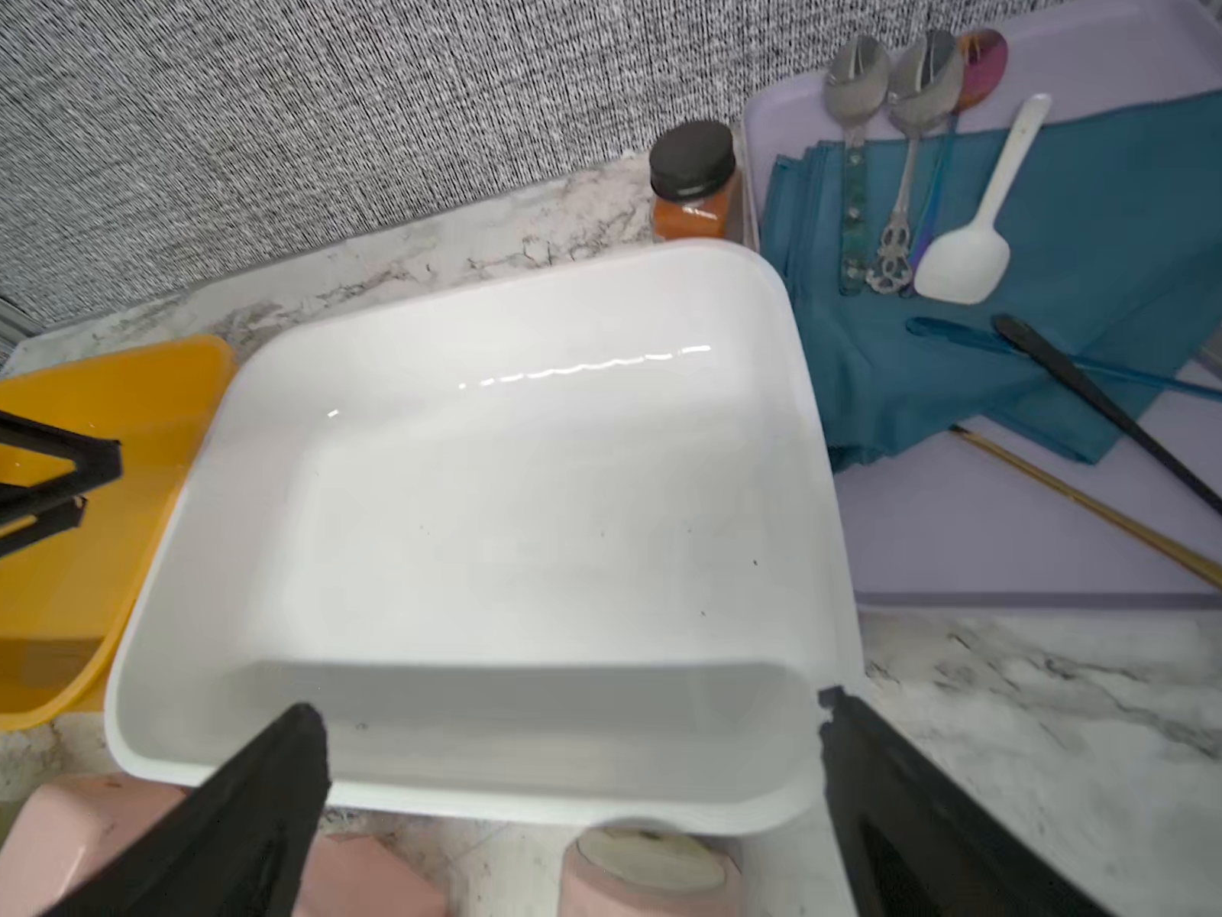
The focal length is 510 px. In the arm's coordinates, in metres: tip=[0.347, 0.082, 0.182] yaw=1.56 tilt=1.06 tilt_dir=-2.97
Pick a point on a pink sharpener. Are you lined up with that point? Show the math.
Pink sharpener: pixel (651, 874)
Where the gripper would land, going straight down: (684, 772)
Error right in the picture ≈ -0.005 m
Error up in the picture ≈ -0.027 m
Picture right, in the arm's axes = (cos(yaw), sin(yaw)) = (cos(1.56), sin(1.56)) = (0.011, 1.000)
Picture up, in the arm's axes = (-sin(yaw), cos(yaw)) = (-1.000, 0.011)
Move = error right × picture right + error up × picture up = -0.005 × (0.011, 1.000) + (-0.027) × (-1.000, 0.011) = (0.027, -0.005) m
Goal = tip + move = (0.347, 0.082) + (0.027, -0.005) = (0.374, 0.077) m
Length of the move = √(0.027² + (-0.005)²) = 0.027 m
Lined up (within 0.02 m)? 0.027 ≥ 0.02, so no
